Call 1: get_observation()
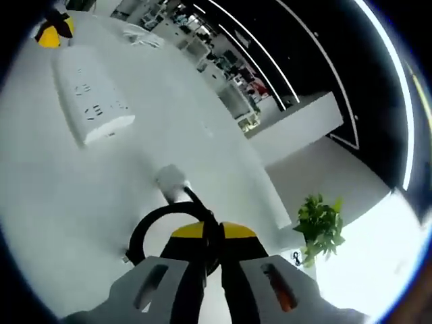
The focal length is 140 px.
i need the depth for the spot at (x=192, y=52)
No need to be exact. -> 1.8 m.
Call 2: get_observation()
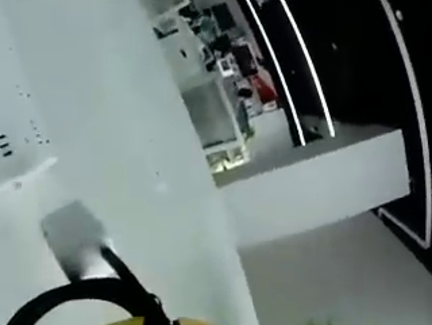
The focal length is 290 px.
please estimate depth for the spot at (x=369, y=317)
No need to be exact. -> 2.0 m.
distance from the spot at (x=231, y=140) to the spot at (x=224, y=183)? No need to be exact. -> 1.2 m.
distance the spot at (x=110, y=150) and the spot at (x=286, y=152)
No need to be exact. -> 2.9 m.
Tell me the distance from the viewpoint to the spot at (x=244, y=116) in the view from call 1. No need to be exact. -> 1.5 m.
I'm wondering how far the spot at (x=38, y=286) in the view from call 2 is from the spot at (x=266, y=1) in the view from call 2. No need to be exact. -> 5.2 m.
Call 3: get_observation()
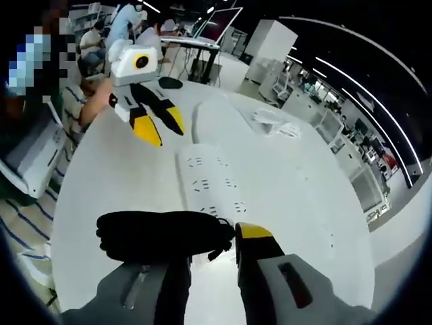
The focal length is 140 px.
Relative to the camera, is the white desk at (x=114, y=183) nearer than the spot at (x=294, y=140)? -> Yep.
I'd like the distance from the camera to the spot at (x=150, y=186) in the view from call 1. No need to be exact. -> 0.2 m.
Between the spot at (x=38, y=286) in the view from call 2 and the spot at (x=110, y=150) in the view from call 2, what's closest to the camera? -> The spot at (x=38, y=286) in the view from call 2.
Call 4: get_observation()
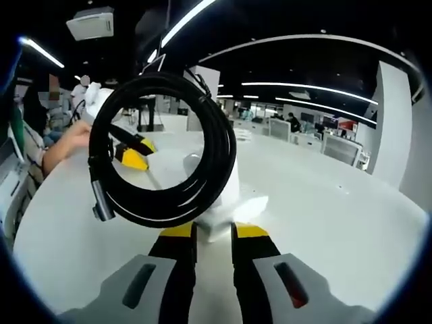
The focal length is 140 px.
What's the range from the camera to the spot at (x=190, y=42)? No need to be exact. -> 2.8 m.
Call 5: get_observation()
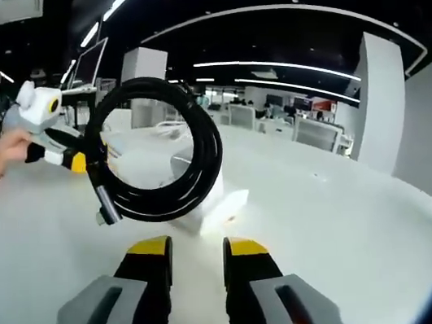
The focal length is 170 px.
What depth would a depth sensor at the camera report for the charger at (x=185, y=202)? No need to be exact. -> 0.1 m.
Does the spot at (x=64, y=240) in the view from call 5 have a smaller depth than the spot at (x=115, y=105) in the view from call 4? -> Nope.
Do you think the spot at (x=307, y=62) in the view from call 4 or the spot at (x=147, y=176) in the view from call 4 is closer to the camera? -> The spot at (x=147, y=176) in the view from call 4.
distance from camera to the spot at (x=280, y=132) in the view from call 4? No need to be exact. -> 2.1 m.
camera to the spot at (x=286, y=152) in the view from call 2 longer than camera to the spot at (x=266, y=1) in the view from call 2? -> Nope.
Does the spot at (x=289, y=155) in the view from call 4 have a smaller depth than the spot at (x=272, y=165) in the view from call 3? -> Nope.
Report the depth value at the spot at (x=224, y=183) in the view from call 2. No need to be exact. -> 2.8 m.
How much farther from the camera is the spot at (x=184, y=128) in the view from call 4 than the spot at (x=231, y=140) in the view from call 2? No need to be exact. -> 0.7 m.
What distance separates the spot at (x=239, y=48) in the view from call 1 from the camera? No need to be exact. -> 3.8 m.
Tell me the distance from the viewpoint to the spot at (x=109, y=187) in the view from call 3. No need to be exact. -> 0.2 m.
